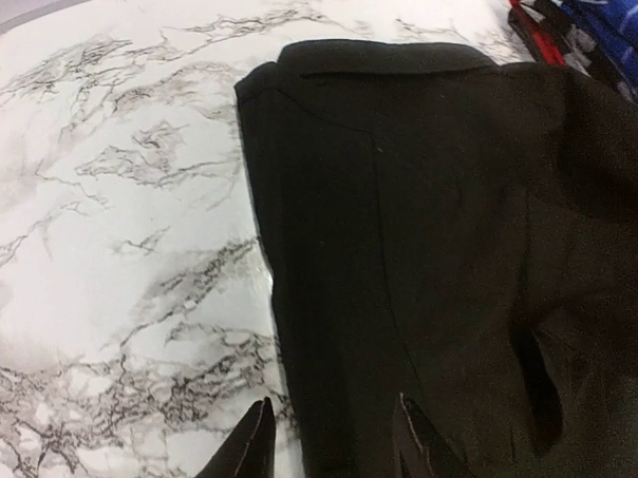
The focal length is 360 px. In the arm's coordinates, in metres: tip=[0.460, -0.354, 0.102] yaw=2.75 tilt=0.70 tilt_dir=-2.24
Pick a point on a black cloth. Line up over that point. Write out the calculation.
Black cloth: at (458, 206)
Spot straight below the gripper: (299, 373)
Error right in the picture ≈ 0.098 m
Error up in the picture ≈ 0.093 m
Picture right, in the arm's axes = (cos(yaw), sin(yaw)) = (cos(2.75), sin(2.75)) = (-0.924, 0.382)
Picture up, in the arm's axes = (-sin(yaw), cos(yaw)) = (-0.382, -0.924)
Move = error right · picture right + error up · picture up = 0.098 · (-0.924, 0.382) + 0.093 · (-0.382, -0.924) = (-0.126, -0.048) m
Goal = tip + move = (0.460, -0.354) + (-0.126, -0.048) = (0.334, -0.402) m
Distance to move = √((-0.126)² + (-0.048)²) = 0.135 m
Lined up before moving (within 0.02 m)? 0.135 ≥ 0.02, so no
